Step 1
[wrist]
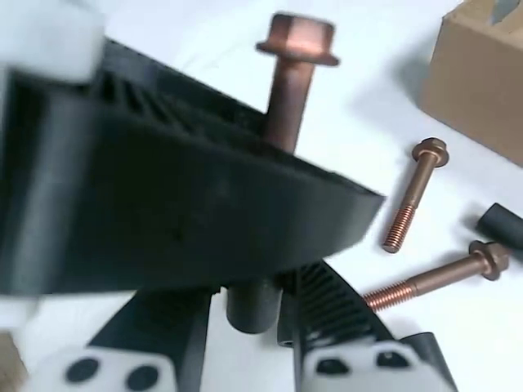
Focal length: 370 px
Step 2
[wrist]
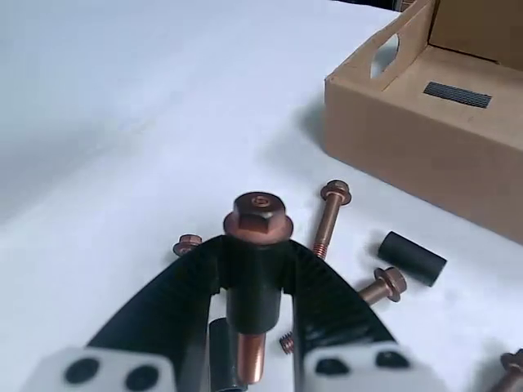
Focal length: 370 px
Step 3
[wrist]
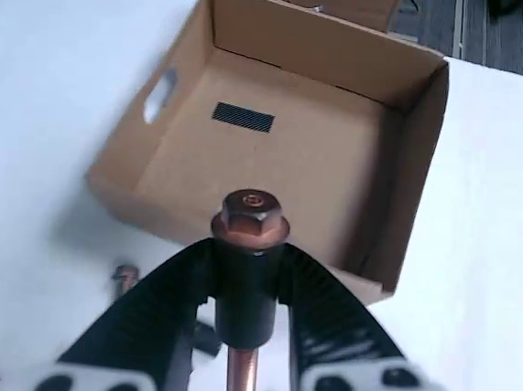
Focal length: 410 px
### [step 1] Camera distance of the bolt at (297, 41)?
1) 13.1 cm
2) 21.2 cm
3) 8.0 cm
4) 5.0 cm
3)

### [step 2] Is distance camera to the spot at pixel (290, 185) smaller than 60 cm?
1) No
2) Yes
2)

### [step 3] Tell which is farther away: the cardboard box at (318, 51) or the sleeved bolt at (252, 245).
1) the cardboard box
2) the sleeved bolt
1)

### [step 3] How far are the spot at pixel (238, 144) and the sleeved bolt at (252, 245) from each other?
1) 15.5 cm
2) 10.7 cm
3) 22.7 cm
3)

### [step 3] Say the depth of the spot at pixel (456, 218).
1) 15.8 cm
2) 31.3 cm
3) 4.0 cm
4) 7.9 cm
2)

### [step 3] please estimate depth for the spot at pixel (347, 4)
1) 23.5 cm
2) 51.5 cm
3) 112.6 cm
3)

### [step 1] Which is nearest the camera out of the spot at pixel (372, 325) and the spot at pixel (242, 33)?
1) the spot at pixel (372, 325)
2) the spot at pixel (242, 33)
1)

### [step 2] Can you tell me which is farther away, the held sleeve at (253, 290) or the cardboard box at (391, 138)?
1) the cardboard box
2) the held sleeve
1)

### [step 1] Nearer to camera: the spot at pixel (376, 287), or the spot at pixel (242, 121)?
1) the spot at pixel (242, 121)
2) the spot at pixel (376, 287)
1)

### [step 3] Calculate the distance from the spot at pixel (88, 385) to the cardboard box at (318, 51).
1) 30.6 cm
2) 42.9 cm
1)

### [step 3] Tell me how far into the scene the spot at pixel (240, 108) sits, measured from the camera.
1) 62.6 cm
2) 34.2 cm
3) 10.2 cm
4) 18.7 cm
2)

